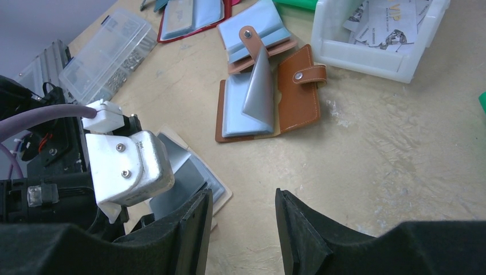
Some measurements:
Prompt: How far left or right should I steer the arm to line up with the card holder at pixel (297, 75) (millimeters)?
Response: right by 65 millimeters

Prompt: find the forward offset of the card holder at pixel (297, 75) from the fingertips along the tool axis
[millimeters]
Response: 185 millimeters

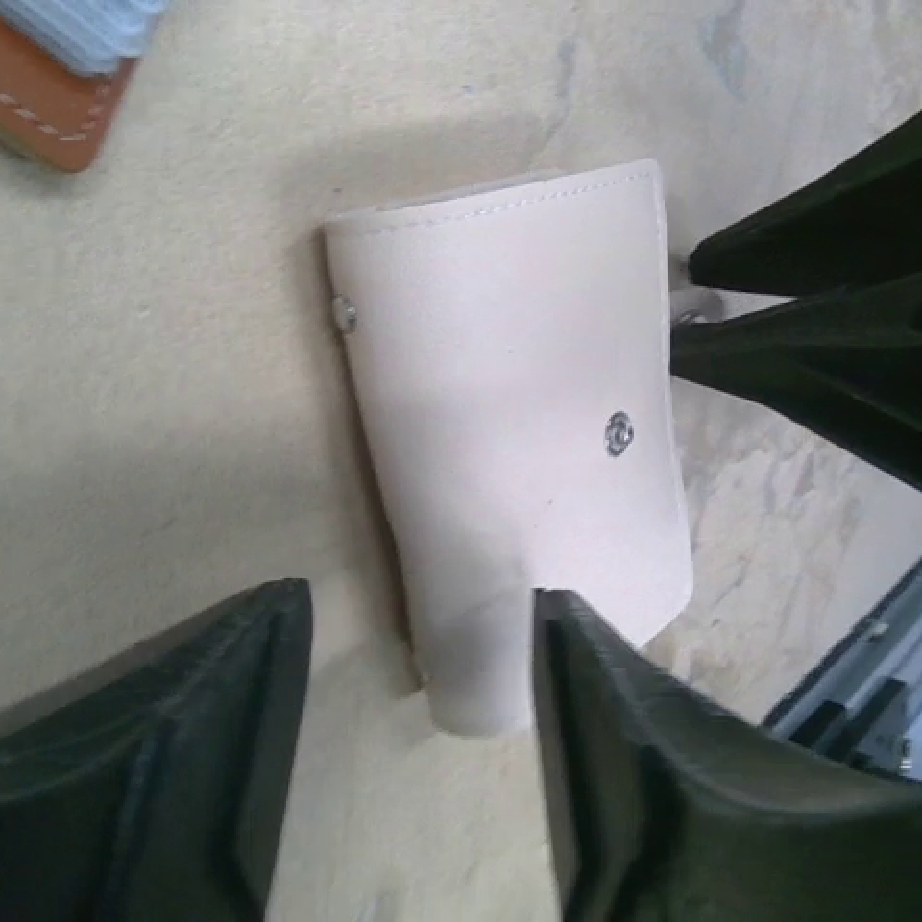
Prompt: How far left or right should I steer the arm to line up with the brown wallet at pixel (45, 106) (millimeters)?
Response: left by 46 millimeters

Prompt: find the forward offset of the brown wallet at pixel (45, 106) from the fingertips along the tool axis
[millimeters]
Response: 24 millimeters

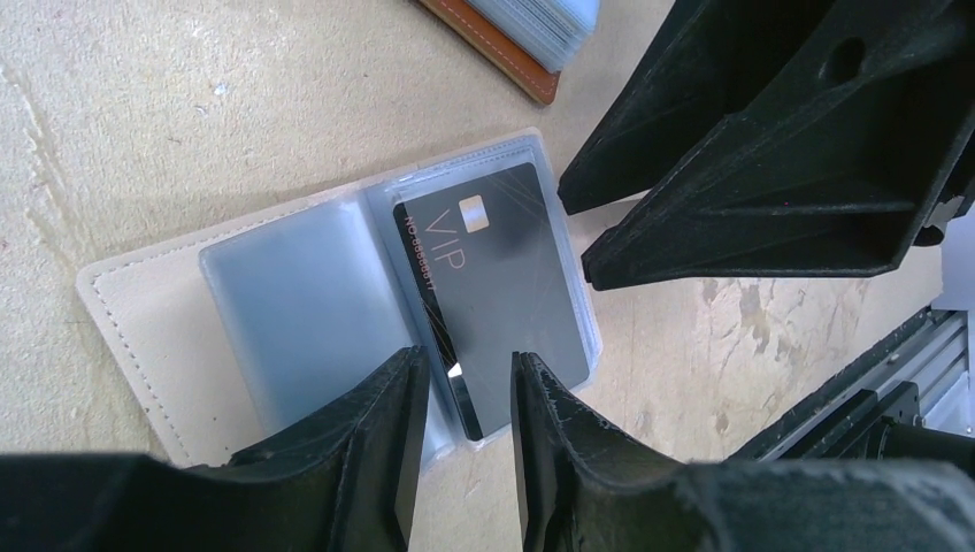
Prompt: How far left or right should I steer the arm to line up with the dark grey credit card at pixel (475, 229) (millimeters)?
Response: right by 1 millimeter

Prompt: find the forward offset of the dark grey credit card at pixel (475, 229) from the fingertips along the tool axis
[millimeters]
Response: 42 millimeters

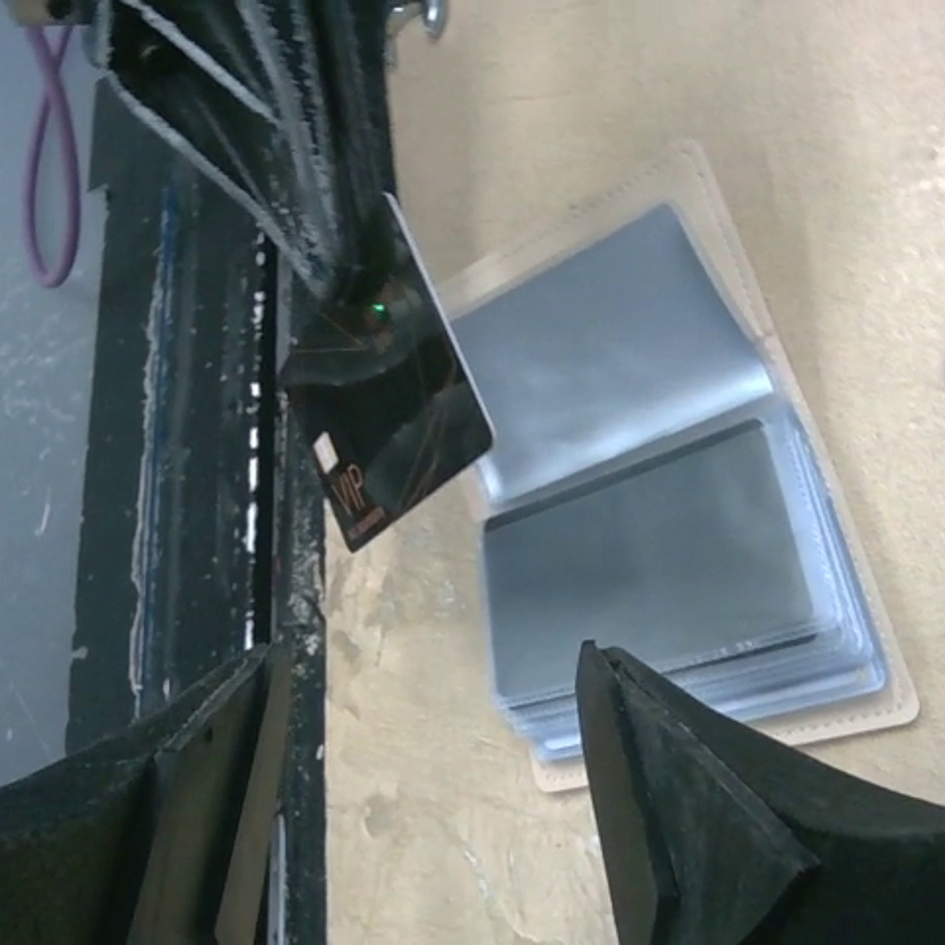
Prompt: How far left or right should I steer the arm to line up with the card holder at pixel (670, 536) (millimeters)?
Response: right by 61 millimeters

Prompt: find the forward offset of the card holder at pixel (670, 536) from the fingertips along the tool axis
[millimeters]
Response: 67 millimeters

